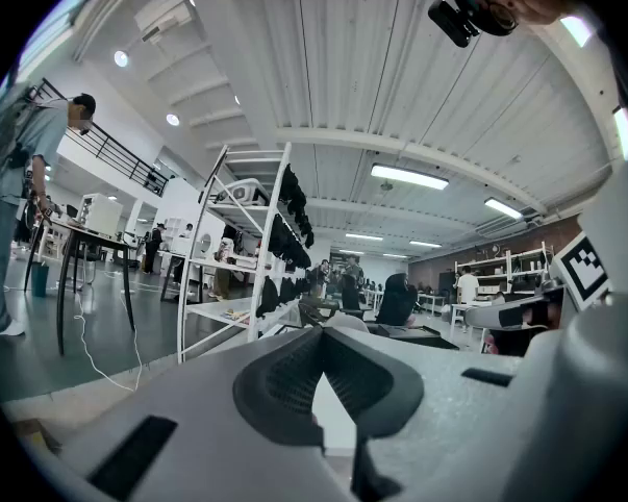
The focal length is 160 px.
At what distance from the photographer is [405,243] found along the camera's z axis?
468.4cm

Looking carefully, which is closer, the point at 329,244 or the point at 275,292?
the point at 275,292

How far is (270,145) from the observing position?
5.990ft

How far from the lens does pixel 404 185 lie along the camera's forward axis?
8.353 ft

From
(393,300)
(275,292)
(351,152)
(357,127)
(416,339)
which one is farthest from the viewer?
(351,152)

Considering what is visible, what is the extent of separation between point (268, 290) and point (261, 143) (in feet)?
6.215

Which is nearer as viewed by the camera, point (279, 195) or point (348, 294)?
point (279, 195)

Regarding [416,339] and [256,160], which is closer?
[416,339]

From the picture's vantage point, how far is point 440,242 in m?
4.320

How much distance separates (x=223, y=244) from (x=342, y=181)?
8.183ft

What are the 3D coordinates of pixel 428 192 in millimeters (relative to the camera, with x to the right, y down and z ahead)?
(2216, -1149, 2522)

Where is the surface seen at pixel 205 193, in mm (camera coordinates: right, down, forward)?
(-815, -432, 1012)

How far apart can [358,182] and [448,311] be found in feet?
15.415

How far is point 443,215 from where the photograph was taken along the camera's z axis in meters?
3.180

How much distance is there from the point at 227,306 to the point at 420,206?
3.974m

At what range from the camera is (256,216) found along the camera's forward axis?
1.132 metres

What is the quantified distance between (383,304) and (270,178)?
1.617 metres

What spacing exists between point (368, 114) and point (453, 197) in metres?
2.468

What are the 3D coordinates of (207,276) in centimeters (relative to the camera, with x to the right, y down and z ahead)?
(-284.9, 68.4, 374.9)

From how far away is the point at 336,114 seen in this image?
4.827 ft

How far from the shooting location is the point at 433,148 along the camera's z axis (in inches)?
61.70

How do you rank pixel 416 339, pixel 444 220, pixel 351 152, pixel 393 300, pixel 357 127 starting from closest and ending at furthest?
pixel 416 339
pixel 393 300
pixel 357 127
pixel 351 152
pixel 444 220

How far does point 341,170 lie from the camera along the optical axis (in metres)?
2.519
